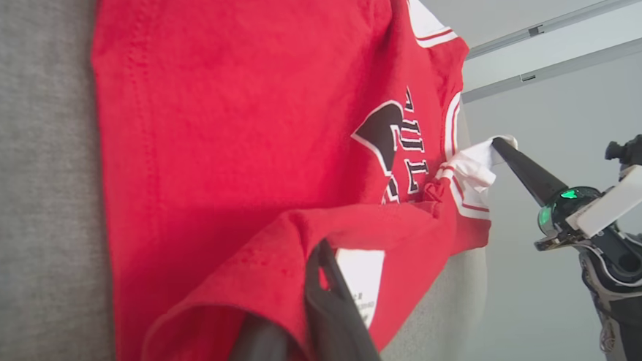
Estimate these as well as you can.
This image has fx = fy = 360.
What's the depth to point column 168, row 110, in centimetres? 11.2 centimeters
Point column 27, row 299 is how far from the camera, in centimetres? 7.9 centimeters
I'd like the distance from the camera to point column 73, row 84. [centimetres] 10.0 centimeters
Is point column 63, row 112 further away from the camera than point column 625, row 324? no
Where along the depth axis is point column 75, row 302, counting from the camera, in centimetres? 8.8 centimeters
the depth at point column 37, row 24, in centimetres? 9.6 centimeters
